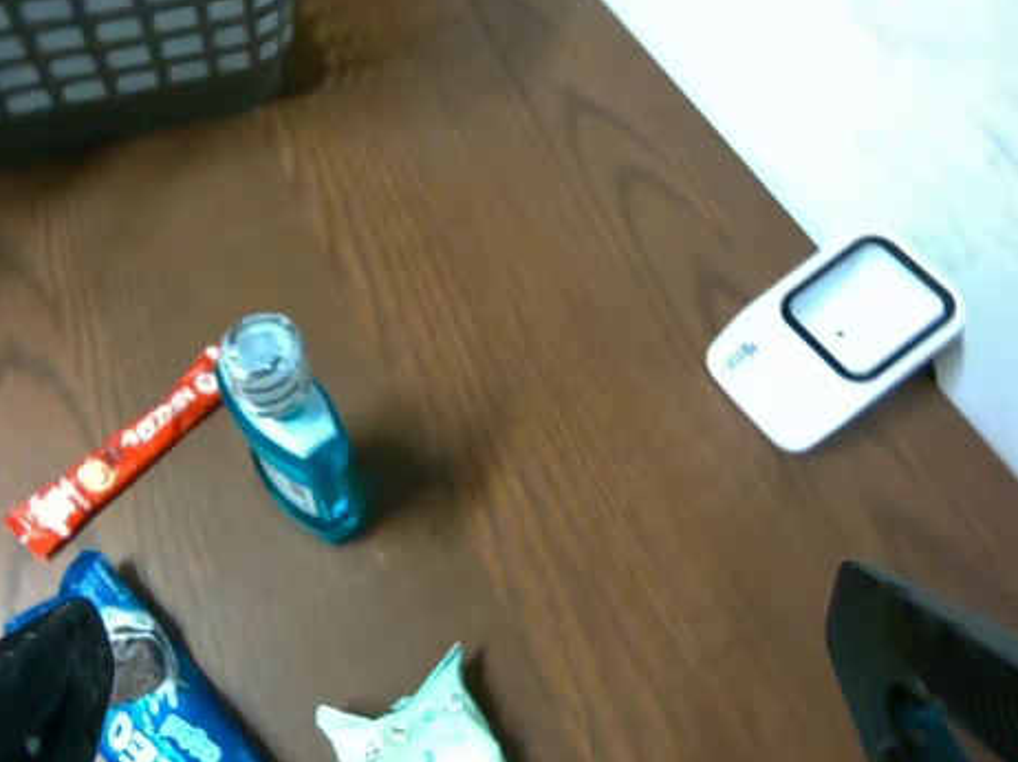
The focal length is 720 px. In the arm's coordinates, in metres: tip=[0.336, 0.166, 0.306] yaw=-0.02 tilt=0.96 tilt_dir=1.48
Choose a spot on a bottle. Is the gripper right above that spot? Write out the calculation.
Bottle: pixel (274, 397)
Going straight down, the gripper lands at: (382, 755)
Gap right in the picture ≈ -0.053 m
Gap up in the picture ≈ 0.118 m
Picture right, in the arm's axes = (cos(yaw), sin(yaw)) = (cos(-0.02), sin(-0.02)) = (1.000, -0.020)
Picture up, in the arm's axes = (-sin(yaw), cos(yaw)) = (0.020, 1.000)
Move = gap right × picture right + gap up × picture up = -0.053 × (1.000, -0.020) + 0.118 × (0.020, 1.000) = (-0.051, 0.119) m
Target = tip + move = (0.336, 0.166) + (-0.051, 0.119) = (0.285, 0.285) m
Length of the move = √((-0.051)² + 0.119²) = 0.129 m
Lined up (within 0.02 m)? 0.129 ≥ 0.02, so no
